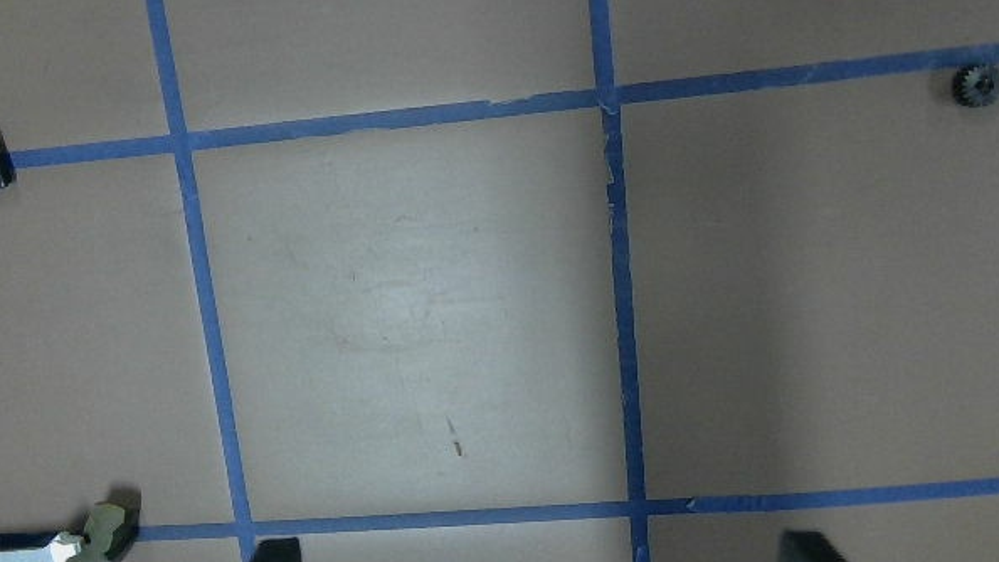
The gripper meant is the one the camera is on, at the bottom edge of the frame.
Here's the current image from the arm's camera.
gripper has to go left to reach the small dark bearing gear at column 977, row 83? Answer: No.
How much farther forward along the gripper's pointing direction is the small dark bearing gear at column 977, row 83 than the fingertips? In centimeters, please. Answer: About 25.2 centimeters.
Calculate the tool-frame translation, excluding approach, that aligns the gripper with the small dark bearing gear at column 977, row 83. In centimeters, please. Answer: 24.0 centimeters right, 12.5 centimeters up.
